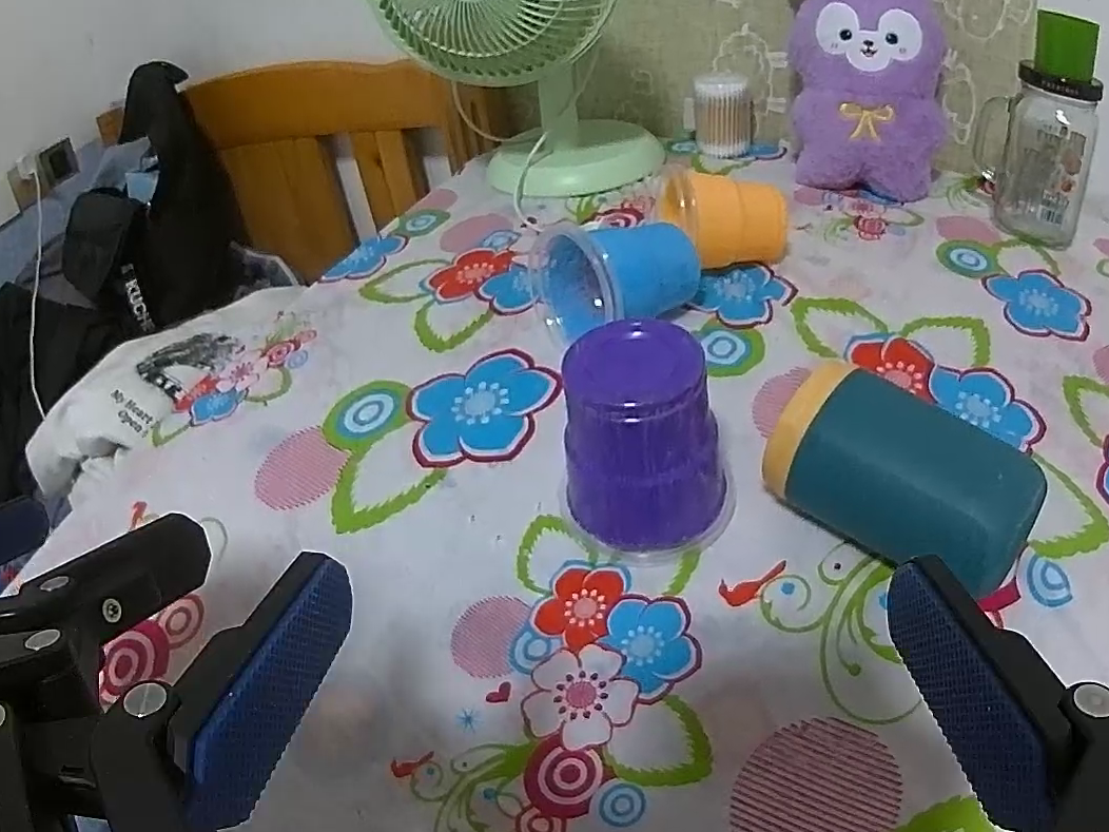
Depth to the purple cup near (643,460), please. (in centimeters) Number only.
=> 23.5
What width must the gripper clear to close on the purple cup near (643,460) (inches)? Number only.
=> 2.3
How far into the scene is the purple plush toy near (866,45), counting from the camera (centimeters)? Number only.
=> 46.1
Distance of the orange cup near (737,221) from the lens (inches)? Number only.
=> 15.6
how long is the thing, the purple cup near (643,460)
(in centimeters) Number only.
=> 9.3
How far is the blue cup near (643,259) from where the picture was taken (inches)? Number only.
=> 13.8
